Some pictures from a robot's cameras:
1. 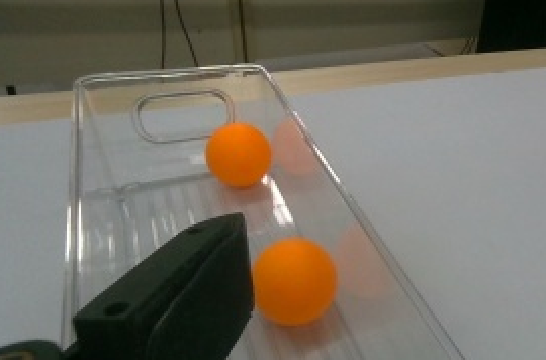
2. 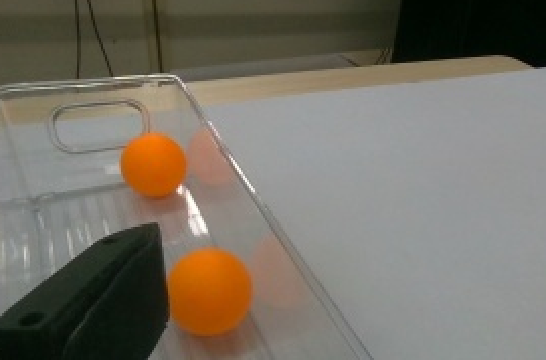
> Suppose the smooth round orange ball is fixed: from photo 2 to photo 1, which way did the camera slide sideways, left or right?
left
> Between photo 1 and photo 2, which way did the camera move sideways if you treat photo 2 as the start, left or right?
left
